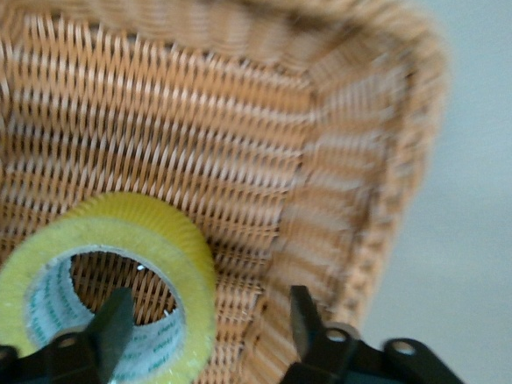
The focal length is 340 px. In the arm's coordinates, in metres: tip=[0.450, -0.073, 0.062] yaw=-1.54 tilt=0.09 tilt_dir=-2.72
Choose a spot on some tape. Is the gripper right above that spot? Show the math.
Tape: pixel (171, 226)
Where the gripper would land: (211, 290)
Offset right in the image ≈ -0.020 m
Offset up in the image ≈ 0.029 m
Image right, in the arm's axes = (cos(yaw), sin(yaw)) = (cos(-1.54), sin(-1.54)) = (0.031, -1.000)
Image up, in the arm's axes = (-sin(yaw), cos(yaw)) = (1.000, 0.031)
Move = offset right * image right + offset up * image up = -0.020 * (0.031, -1.000) + 0.029 * (1.000, 0.031) = (0.028, 0.021) m
Goal = tip + move = (0.450, -0.073) + (0.028, 0.021) = (0.478, -0.052) m
Length of the move = sqrt(0.028^2 + 0.021^2) = 0.035 m
Lined up (within 0.02 m)? 0.035 >= 0.02, so no
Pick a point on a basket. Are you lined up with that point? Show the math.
Basket: pixel (345, 138)
Where the gripper would land: (211, 290)
Offset right in the image ≈ 0.071 m
Offset up in the image ≈ 0.074 m
Image right, in the arm's axes = (cos(yaw), sin(yaw)) = (cos(-1.54), sin(-1.54)) = (0.031, -1.000)
Image up, in the arm's axes = (-sin(yaw), cos(yaw)) = (1.000, 0.031)
Move = offset right * image right + offset up * image up = 0.071 * (0.031, -1.000) + 0.074 * (1.000, 0.031) = (0.076, -0.069) m
Goal = tip + move = (0.450, -0.073) + (0.076, -0.069) = (0.526, -0.142) m
Length of the move = sqrt(0.076^2 + (-0.069)^2) = 0.103 m
Lined up (within 0.02 m)? 0.103 >= 0.02, so no
